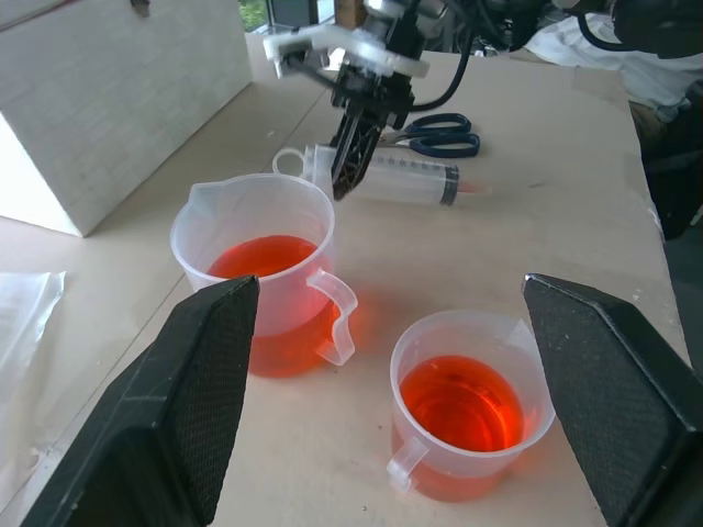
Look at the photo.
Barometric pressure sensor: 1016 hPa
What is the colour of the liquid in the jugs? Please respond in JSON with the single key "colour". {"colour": "red-orange"}
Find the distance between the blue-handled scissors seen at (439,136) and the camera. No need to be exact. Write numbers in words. Forty-six centimetres
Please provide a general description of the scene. The view looks down on a light-coloured work surface holding several objects, among them two translucent vessels with handles. Two dark gripper fingers frame the lower part of the image, while another robotic arm reaches in from the top. Further items, including a cutting tool and a plastic instrument with a barrel, lie beneath that arm.
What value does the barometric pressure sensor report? The barometric pressure sensor reports 1016 hPa.
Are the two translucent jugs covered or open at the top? Both jugs are open at the top.
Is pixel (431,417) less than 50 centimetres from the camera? Yes
